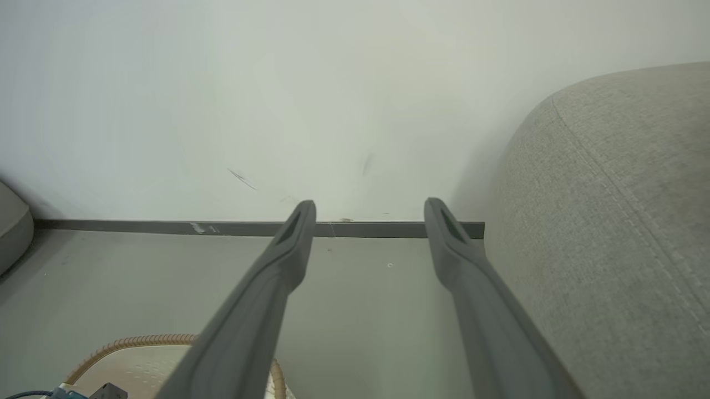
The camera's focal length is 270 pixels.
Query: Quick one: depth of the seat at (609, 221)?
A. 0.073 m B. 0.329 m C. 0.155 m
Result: C. 0.155 m
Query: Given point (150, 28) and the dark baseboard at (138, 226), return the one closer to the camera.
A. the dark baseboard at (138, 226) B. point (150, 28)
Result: B. point (150, 28)
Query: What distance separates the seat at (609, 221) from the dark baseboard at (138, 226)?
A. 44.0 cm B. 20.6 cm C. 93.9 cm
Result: C. 93.9 cm
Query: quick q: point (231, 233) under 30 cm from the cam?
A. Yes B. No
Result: B. No
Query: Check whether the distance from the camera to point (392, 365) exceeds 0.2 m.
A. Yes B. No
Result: A. Yes
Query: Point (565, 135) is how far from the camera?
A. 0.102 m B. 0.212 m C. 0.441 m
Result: B. 0.212 m
